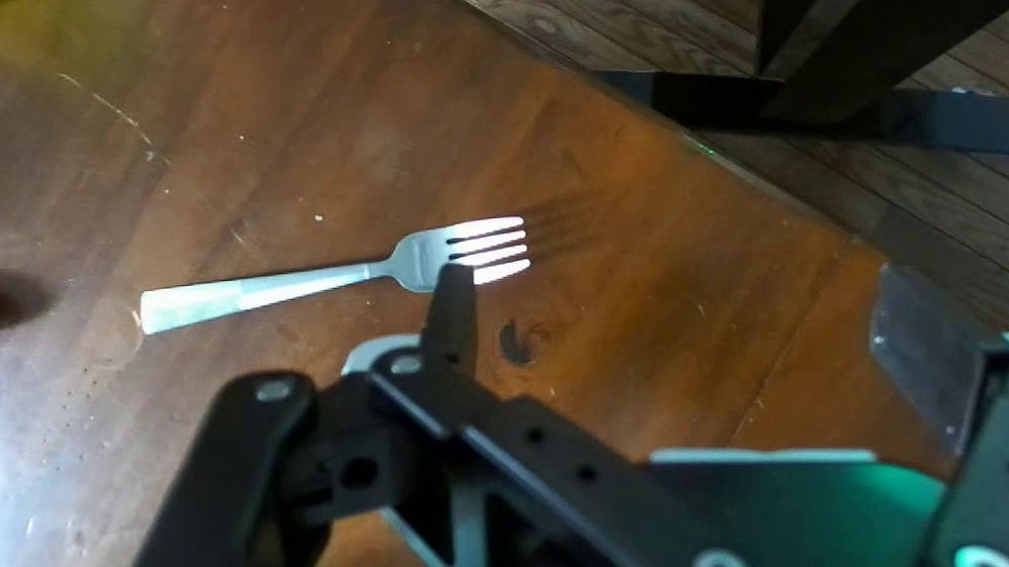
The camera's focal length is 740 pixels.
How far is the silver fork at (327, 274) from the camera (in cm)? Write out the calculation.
Actual span ~ 18.7 cm
Edge pixels: (141, 302), (525, 245)
Span in the image = sqrt((525 - 141)**2 + (302 - 245)**2) = 388 px
Distance = focal length * actual span / span in the image = 740 * 18.7 / 388 = 35.7 cm
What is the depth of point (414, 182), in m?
0.34
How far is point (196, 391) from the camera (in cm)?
34.6
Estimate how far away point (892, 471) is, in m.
0.09
